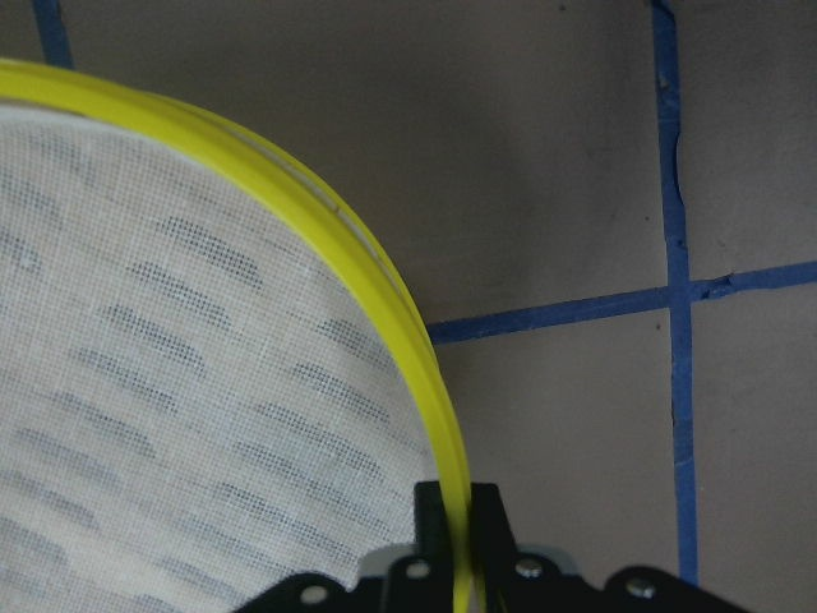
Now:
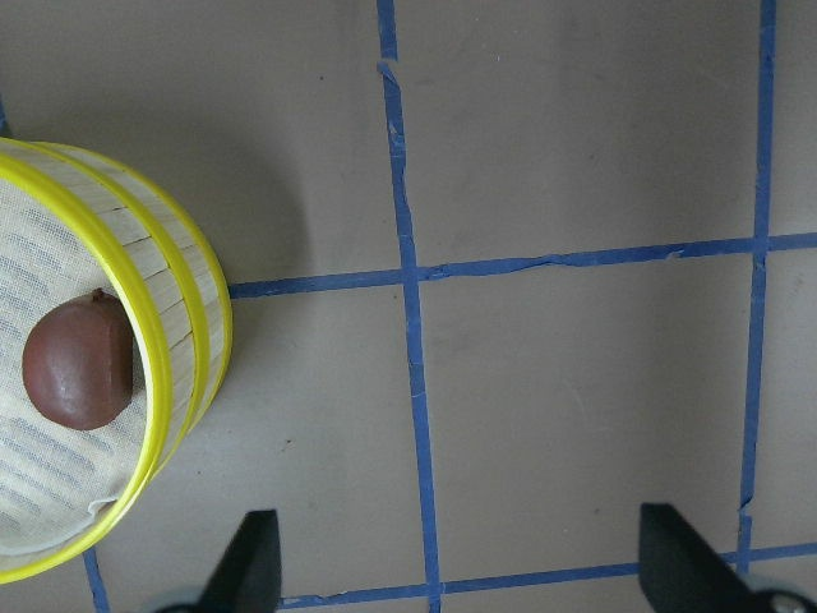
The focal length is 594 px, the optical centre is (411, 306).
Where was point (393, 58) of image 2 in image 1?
out of view
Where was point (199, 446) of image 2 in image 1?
hidden
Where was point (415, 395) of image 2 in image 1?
[680, 462]
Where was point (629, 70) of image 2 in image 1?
out of view
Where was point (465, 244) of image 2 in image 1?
[758, 245]
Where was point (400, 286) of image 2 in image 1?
[665, 311]
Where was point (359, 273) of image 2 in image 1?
[608, 297]
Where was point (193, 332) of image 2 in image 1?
hidden
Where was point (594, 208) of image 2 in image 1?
out of view
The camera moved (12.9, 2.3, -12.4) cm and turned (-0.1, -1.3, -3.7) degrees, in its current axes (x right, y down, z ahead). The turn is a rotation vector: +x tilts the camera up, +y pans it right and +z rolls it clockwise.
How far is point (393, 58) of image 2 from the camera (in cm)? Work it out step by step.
Match in image 1: out of view, so can't triangulate
Depth ≈ 36.3 cm
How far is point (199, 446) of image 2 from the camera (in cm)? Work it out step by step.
Match in image 1: hidden, so can't triangulate
Depth ≈ 41.2 cm
